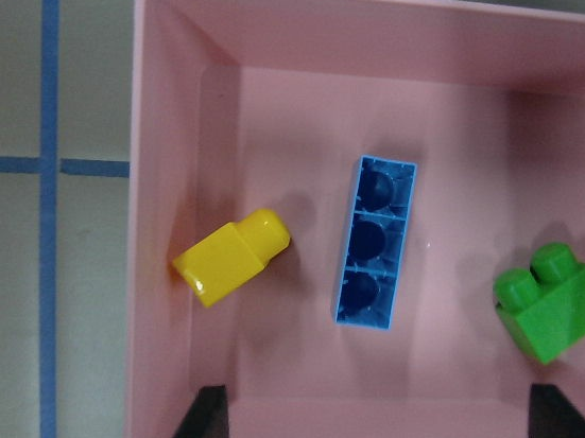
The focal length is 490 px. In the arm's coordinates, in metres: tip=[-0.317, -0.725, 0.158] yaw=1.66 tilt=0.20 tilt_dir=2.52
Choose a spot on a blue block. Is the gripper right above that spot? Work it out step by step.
Blue block: at (383, 188)
Where the gripper would land: (339, 325)
Gap right in the picture ≈ 0.029 m
Gap up in the picture ≈ 0.078 m
Picture right, in the arm's axes = (cos(yaw), sin(yaw)) = (cos(1.66), sin(1.66)) = (-0.089, 0.996)
Picture up, in the arm's axes = (-sin(yaw), cos(yaw)) = (-0.996, -0.089)
Move = gap right * picture right + gap up * picture up = 0.029 * (-0.089, 0.996) + 0.078 * (-0.996, -0.089) = (-0.080, 0.022) m
New position = tip + move = (-0.317, -0.725) + (-0.080, 0.022) = (-0.397, -0.703) m
Distance to move = sqrt((-0.080)^2 + 0.022^2) = 0.083 m
Lined up (within 0.02 m)? 0.083 >= 0.02, so no
